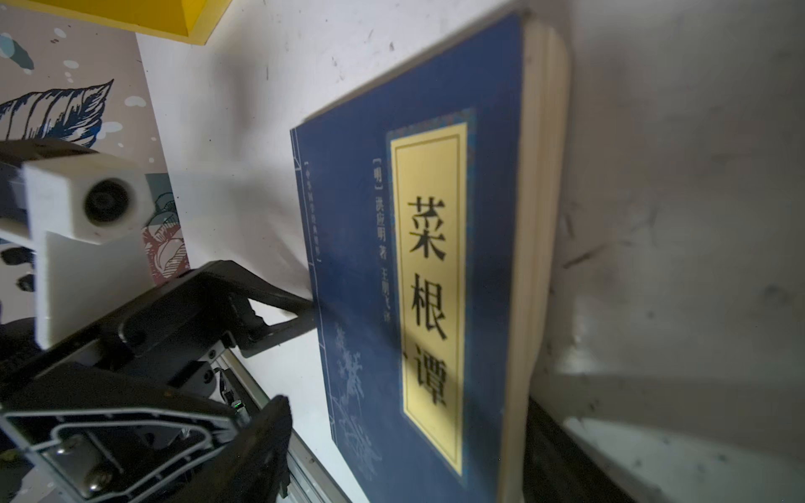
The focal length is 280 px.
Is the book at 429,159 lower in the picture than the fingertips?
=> no
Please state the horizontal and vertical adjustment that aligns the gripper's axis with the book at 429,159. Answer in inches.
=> 0.4 in right; 2.9 in up
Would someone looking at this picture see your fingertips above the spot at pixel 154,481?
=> yes
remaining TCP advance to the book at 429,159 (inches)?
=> 0.7 in
